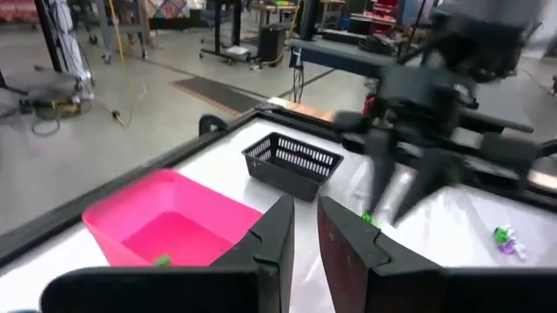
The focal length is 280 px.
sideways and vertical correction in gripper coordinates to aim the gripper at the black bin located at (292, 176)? Right: 0.8 centimetres and down: 12.8 centimetres
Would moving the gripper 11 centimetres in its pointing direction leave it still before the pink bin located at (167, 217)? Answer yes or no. Yes
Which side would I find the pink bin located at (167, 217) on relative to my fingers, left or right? Left
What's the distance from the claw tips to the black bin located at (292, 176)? Approximately 34.8 centimetres
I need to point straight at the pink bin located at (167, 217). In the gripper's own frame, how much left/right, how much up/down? Left: 17.6 centimetres and down: 16.4 centimetres
